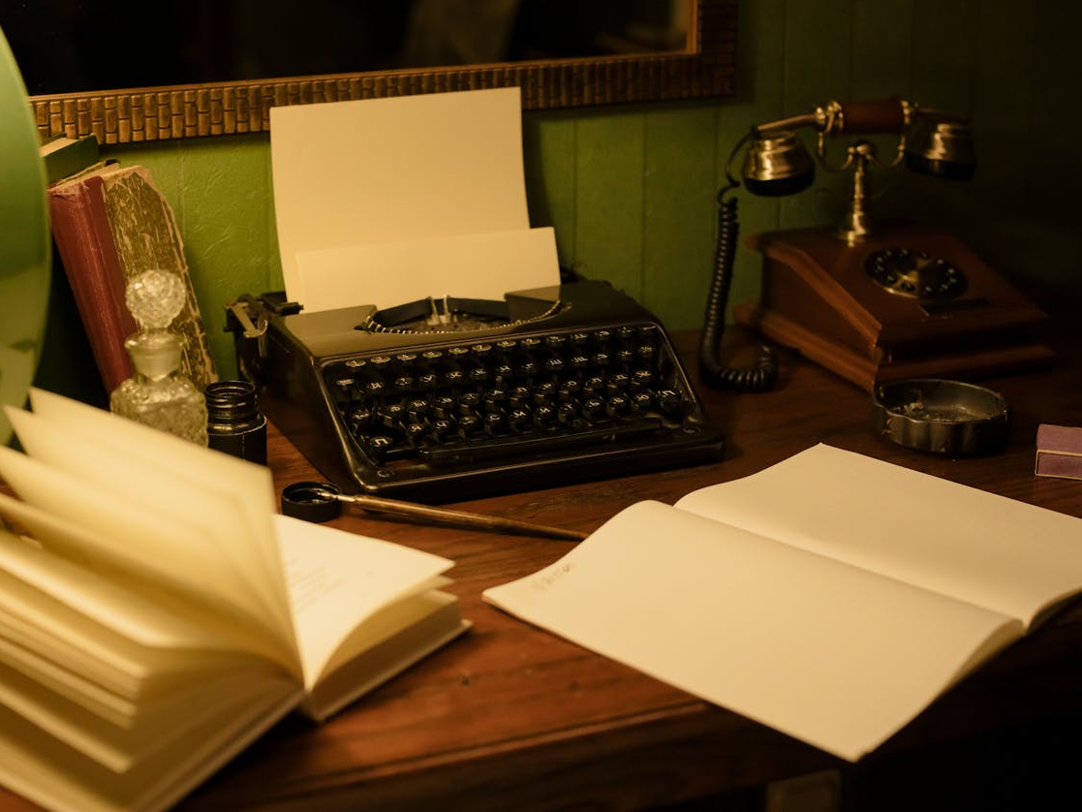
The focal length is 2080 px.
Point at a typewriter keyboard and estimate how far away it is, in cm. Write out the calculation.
Position in the image: (511, 394)
Endpoints: (332, 406), (686, 384)
Apparent span = √((686 - 332)² + (406 - 384)²) = 355 px
True span ≈ 22.9 cm
Depth = focal length × true span / apparent span = 2080 × 22.9 / 355 = 134.2 cm
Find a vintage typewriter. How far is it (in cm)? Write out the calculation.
Position in the image: (473, 392)
Endpoints: (242, 373), (699, 403)
Apparent span = √((699 - 242)² + (403 - 373)²) = 458 px
True span ≈ 29.8 cm
Depth = focal length × true span / apparent span = 2080 × 29.8 / 458 = 135.3 cm
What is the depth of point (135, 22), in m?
1.439
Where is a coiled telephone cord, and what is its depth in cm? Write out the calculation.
Position in the image: (717, 313)
Endpoints: (719, 194), (734, 390)
Apparent span = √((734 - 719)² + (390 - 194)²) = 197 px
True span ≈ 14.3 cm
Depth = focal length × true span / apparent span = 2080 × 14.3 / 197 = 151.0 cm
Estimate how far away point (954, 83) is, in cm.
170.0
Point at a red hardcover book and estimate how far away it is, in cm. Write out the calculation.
Position in the image: (114, 255)
Endpoints: (90, 171), (201, 389)
Apparent span = √((201 - 90)² + (389 - 171)²) = 245 px
True span ≈ 16.0 cm
Depth = focal length × true span / apparent span = 2080 × 16.0 / 245 = 135.8 cm
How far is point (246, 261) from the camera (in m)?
1.536
